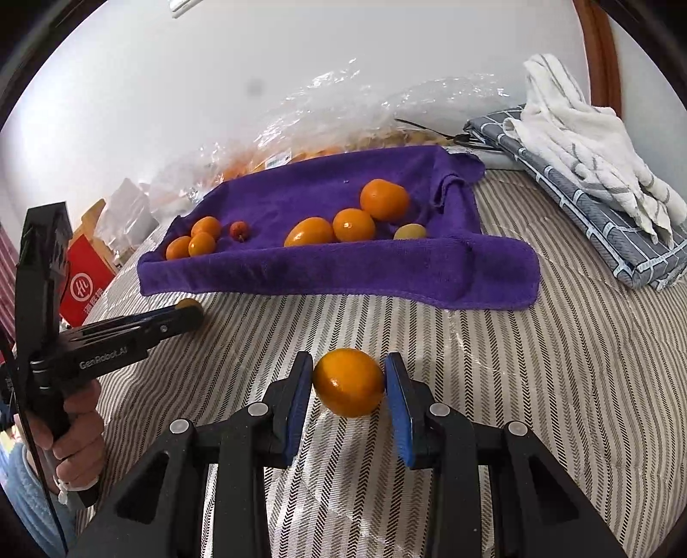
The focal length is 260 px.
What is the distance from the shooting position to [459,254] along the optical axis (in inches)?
5.58

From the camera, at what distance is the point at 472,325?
144 mm

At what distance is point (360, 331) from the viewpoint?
16.2cm

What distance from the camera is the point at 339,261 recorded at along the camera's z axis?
6.68 inches

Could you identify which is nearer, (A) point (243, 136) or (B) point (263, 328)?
(B) point (263, 328)

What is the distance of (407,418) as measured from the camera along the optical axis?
0.076 m

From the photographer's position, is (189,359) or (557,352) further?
(189,359)

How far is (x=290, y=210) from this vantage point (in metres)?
0.295

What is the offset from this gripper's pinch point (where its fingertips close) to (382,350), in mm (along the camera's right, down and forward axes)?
(18, -3, 19)

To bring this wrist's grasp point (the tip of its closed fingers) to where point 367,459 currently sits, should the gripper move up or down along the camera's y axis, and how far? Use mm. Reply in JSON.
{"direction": "down", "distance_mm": 41}

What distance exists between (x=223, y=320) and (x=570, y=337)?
249 mm

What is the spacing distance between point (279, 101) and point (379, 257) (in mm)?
447

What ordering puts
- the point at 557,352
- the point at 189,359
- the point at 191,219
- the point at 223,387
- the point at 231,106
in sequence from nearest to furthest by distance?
the point at 557,352 < the point at 223,387 < the point at 189,359 < the point at 191,219 < the point at 231,106

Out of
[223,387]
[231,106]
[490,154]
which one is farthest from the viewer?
[231,106]

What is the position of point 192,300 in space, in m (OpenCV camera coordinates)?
(-0.134, 0.007, 0.198)

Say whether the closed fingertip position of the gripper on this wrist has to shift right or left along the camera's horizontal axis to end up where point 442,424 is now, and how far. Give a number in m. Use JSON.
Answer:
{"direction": "right", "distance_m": 0.027}

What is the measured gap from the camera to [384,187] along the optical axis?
203mm

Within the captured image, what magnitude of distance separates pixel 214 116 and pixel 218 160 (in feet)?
0.500

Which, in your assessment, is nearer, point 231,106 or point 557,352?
point 557,352

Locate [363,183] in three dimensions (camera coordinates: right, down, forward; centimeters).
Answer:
(1.7, -12.9, 29.7)

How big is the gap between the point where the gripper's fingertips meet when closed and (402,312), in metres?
0.054

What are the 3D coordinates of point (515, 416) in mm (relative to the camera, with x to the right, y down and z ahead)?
(82, 61, 100)

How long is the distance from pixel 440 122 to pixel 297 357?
385mm

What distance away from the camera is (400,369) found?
10.1 centimetres

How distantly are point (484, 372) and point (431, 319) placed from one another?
47mm

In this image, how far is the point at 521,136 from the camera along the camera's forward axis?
7.89 inches

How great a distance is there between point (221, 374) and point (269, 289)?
7.6 cm
